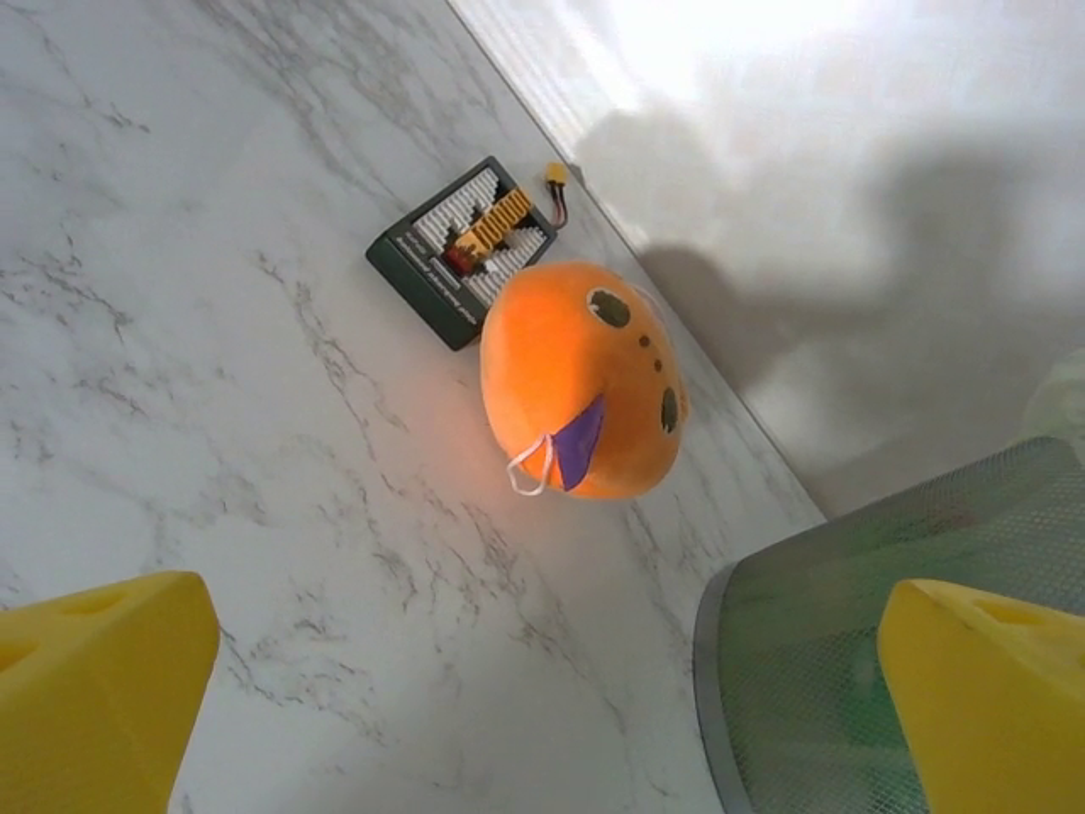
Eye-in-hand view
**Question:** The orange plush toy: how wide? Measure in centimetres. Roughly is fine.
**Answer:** A grasp on the orange plush toy requires a jaw opening of about 9 centimetres.

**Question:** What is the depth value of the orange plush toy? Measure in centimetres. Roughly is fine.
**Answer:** Looking through the camera, the orange plush toy is about 27 centimetres away.

